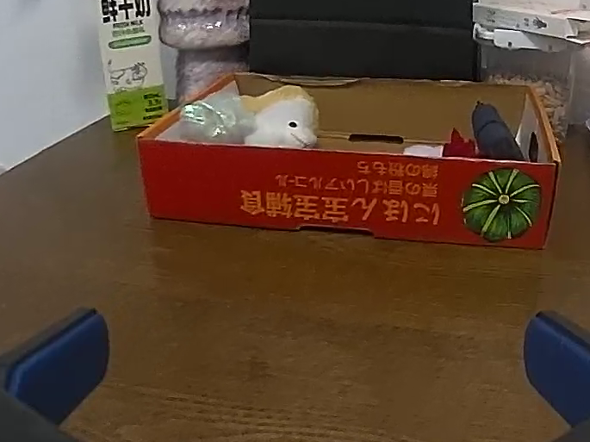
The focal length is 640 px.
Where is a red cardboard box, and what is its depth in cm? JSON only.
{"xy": [357, 182], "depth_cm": 47.4}
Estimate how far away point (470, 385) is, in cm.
33.0
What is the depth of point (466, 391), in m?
0.33
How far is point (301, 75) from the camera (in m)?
0.72
